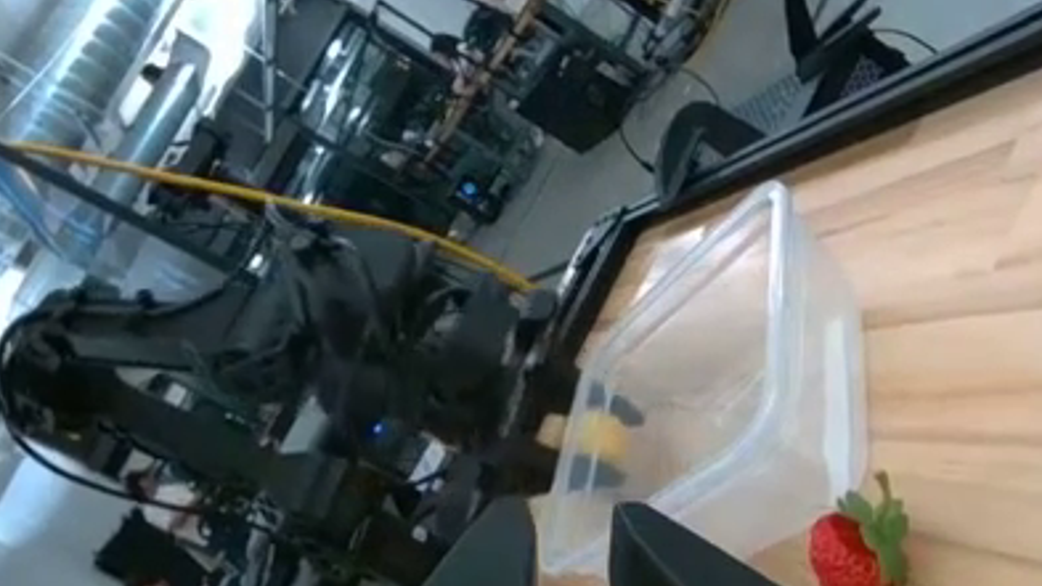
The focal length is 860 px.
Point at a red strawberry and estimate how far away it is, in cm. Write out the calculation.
Position in the image: (857, 558)
Opposite edges: (812, 568), (907, 521)
Size in pixels = √((907 - 812)² + (568 - 521)²) = 106 px
True size ≈ 3.7 cm
Depth = focal length · true size / size in pixels = 860 · 3.7 / 106 = 30.0 cm
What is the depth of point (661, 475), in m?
0.497
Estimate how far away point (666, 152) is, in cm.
72.2
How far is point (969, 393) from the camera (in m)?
0.324
